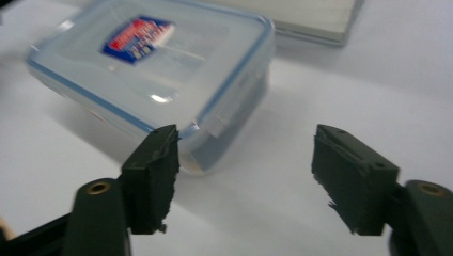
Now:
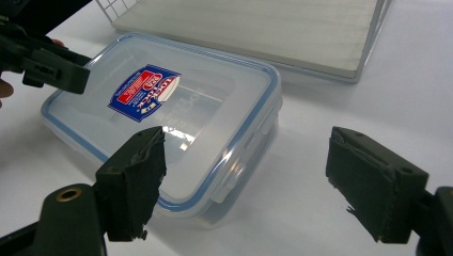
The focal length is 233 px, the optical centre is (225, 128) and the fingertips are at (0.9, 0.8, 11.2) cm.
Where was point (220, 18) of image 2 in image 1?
out of view
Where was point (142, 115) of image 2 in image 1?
[137, 60]
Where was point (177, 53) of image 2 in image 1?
[170, 4]
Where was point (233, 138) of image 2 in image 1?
[228, 76]
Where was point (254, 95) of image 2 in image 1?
[249, 41]
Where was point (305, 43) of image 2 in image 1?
[295, 8]
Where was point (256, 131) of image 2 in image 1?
[251, 73]
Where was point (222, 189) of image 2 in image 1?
[218, 123]
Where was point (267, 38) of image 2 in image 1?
[259, 4]
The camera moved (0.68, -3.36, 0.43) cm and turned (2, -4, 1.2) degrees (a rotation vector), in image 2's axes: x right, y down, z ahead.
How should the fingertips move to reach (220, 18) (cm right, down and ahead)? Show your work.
Match in image 1: out of view, so can't triangulate
Depth ≈ 32.3 cm
Right of the camera ≈ -0.7 cm
Down from the camera ≈ -15.4 cm
From the fingertips = (right, down, depth) - fingertips = (-0.7, -15.4, 32.3) - (0.9, 0.8, 11.2) = (-1.6, -16.2, 21.1) cm
Between the fingers? no
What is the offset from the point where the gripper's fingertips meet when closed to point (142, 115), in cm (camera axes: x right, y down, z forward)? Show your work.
Match in image 1: (137, 60)
Lens distortion: small
Corrected for the turn = (137, 60) rotated by (-2, 4, -1.2) degrees = (155, 72)
Shift in y = 72 - 115 = -43 px
Pixels from centre = 72 - 128 = -56 px
Depth = (focal length * move down - pixels from centre * move ahead) / shift = (233 * (-3.36) - (-56) * 0.43) / (-43) = (-782.88 - (-24.08)) / (-43) = -758.8 / (-43) = 17.6 cm
Right of the camera = (x - centre x) * depth / focal length = (142 - 225) * 17.6 / 233 = -6.3 cm
Down from the camera = (y - centre y) * depth / focal length = (115 - 128) * 17.6 / 233 = -1.0 cm
From the fingertips = (right, down, depth) - fingertips = (-6.3, -1.0, 17.6) - (0.9, 0.8, 11.2) = (-7.2, -1.8, 6.4) cm
Between the fingers? no
